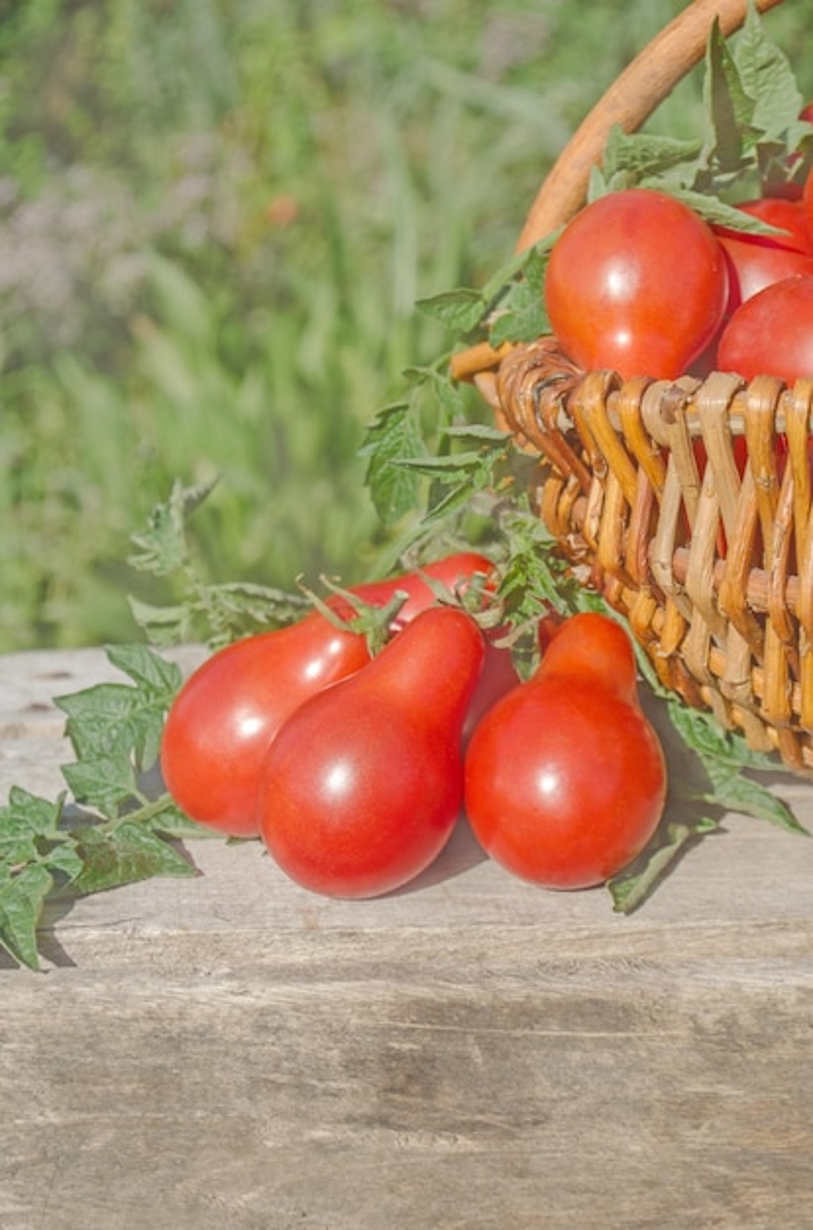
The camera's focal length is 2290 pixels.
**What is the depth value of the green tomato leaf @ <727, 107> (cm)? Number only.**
64.0

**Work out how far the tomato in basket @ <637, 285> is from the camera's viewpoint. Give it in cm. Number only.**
59.5

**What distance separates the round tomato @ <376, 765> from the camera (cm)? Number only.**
58.1

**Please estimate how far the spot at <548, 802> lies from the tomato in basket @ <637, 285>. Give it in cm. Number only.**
13.6

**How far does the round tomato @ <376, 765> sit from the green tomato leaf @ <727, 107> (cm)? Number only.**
21.3

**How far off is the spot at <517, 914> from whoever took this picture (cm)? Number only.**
59.5

